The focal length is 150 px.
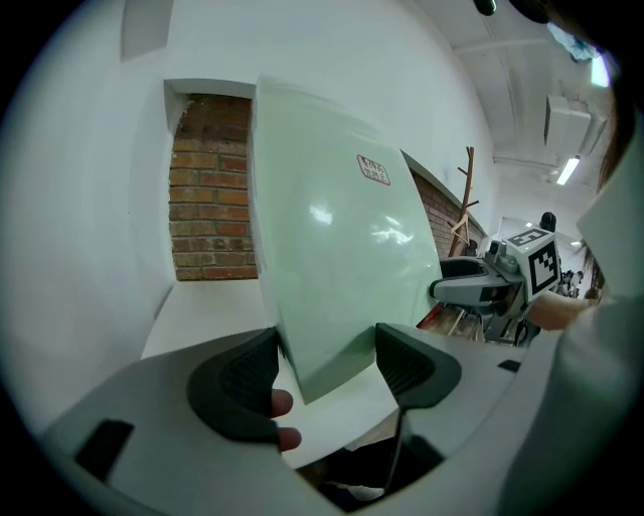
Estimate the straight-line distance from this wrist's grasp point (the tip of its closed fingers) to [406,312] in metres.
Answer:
0.06

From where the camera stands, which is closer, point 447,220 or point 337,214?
point 337,214

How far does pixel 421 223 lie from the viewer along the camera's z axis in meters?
0.14

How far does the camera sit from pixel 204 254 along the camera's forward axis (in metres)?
0.48

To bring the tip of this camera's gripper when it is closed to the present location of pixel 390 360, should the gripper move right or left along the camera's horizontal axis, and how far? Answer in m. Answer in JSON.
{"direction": "right", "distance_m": 0.029}

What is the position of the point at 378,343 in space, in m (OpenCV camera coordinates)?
(0.035, 0.055, 0.083)

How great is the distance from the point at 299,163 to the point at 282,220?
4.4 centimetres

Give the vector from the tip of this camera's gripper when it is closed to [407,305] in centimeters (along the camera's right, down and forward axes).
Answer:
(6.2, -1.1, 0.3)

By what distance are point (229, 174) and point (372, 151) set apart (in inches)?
20.29

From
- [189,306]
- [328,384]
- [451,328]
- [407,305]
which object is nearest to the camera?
[328,384]

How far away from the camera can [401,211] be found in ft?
0.42

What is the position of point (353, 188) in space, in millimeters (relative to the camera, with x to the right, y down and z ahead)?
(23, -49, 106)

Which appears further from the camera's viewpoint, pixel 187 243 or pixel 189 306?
pixel 187 243

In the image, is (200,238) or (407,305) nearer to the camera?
(407,305)

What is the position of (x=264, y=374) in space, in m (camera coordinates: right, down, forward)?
(-0.030, 0.061, 0.064)

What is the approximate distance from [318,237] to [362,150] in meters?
0.10

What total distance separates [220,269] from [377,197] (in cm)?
61.0

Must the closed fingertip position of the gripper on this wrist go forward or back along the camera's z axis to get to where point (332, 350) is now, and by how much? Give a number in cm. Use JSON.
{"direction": "back", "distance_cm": 3.0}

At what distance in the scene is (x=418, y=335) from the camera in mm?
62

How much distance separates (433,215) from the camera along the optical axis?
1.14m

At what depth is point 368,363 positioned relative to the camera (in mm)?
90

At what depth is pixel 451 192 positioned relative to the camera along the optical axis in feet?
3.06

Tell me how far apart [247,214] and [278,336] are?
54.0cm

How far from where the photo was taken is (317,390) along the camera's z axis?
2.85 inches

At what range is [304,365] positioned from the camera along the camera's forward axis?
2.82 inches

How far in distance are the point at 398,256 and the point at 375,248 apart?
0.03 metres

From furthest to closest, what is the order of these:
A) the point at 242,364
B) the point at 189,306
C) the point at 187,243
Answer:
the point at 187,243 → the point at 189,306 → the point at 242,364
